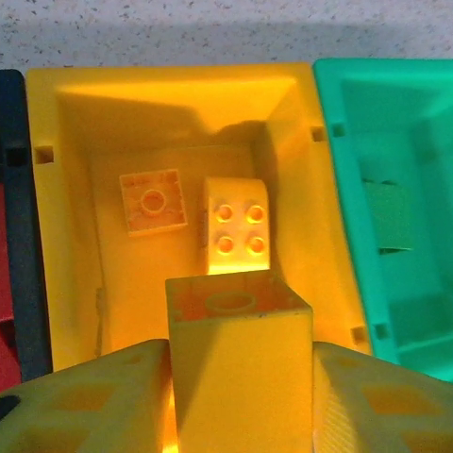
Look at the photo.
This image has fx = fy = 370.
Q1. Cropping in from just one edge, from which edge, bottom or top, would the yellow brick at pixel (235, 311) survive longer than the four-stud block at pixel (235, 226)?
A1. Top

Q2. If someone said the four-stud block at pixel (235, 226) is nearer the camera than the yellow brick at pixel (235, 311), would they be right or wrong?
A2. Wrong

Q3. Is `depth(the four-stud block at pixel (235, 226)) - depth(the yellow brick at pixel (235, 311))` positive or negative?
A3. Positive

